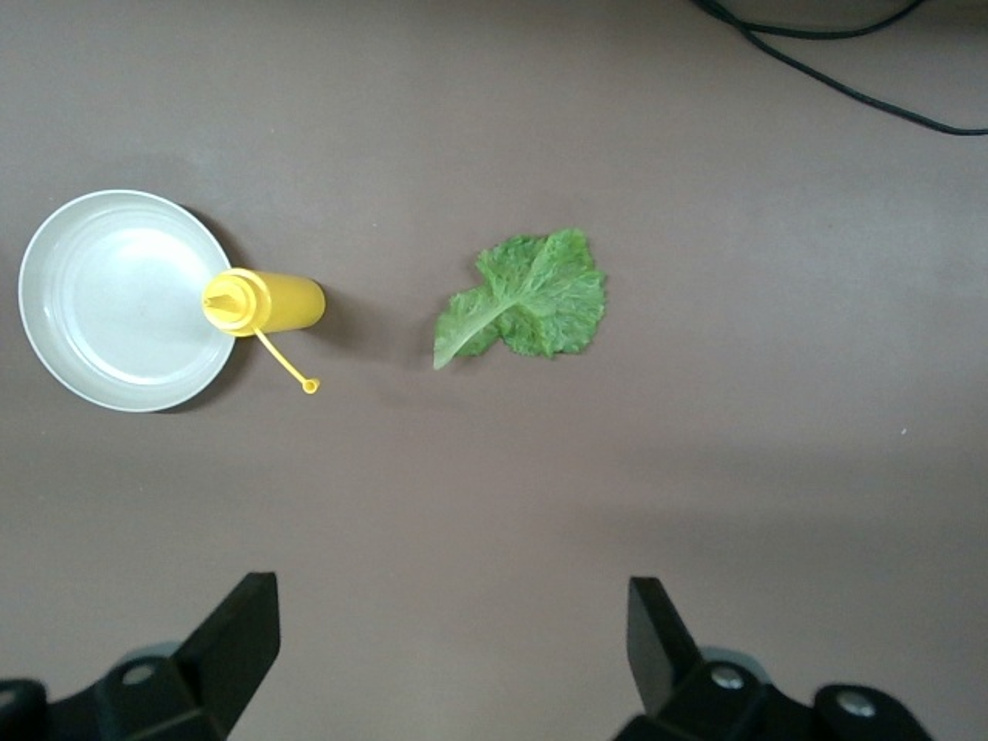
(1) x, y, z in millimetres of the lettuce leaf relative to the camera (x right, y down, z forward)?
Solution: 25, -66, 530
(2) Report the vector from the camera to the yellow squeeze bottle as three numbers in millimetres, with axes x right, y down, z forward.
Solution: -162, -50, 417
